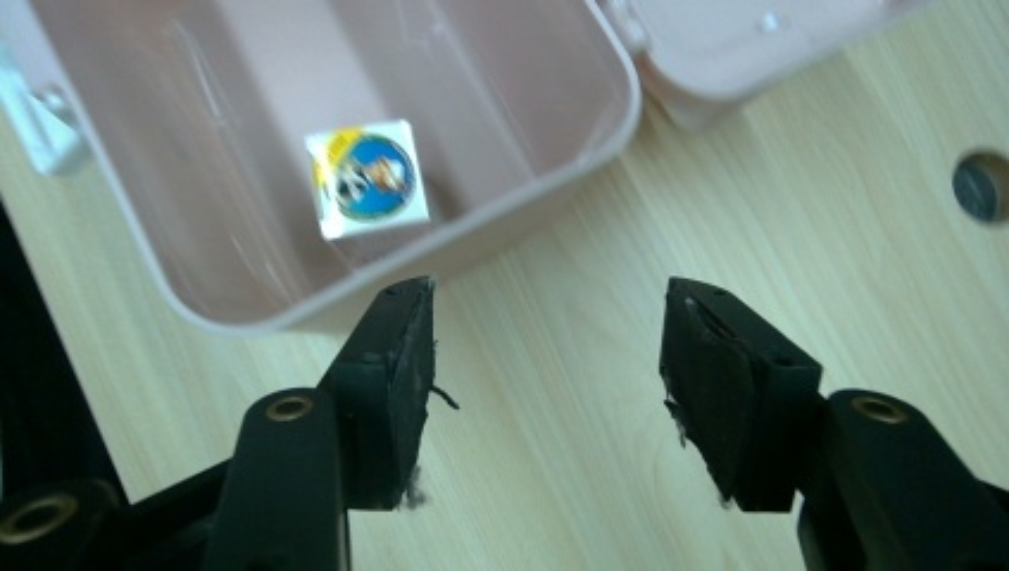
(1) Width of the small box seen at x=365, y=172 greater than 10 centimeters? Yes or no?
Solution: No
